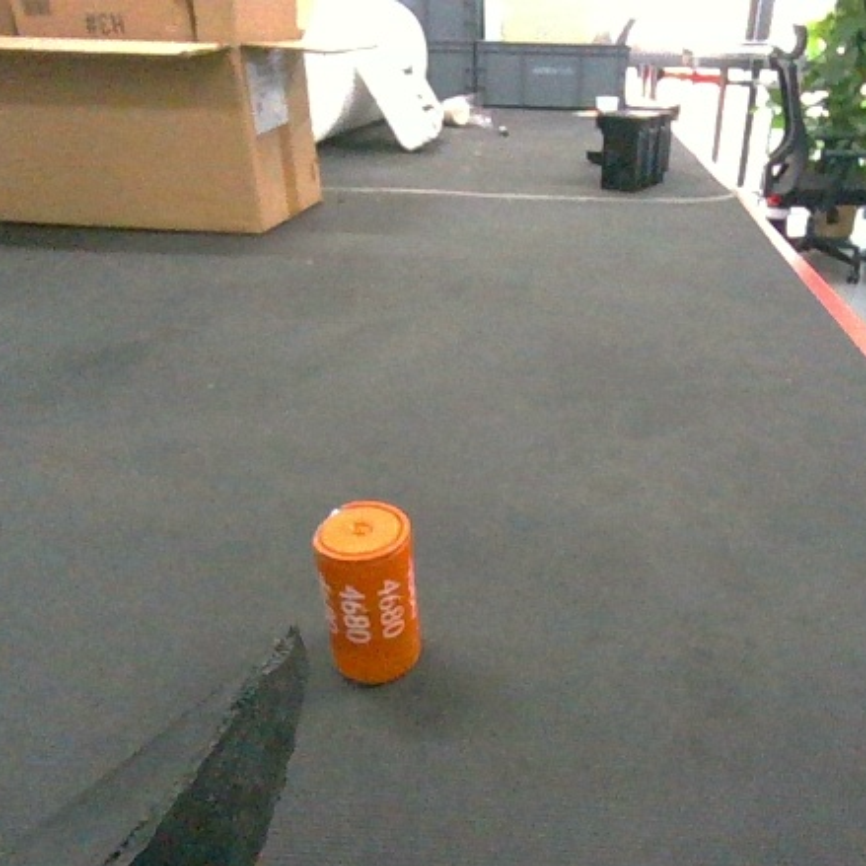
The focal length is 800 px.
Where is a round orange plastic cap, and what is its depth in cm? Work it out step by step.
Pixel: (363, 531)
Opposite edges: (318, 531), (407, 531)
Size in the image = 407 - 318 = 89 px
Real size ≈ 4.1 cm
Distance from the camera = focal length × real size / size in the image = 800 × 4.1 / 89 = 36.9 cm
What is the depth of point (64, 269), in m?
1.006
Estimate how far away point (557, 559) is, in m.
0.488
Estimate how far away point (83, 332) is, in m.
0.815
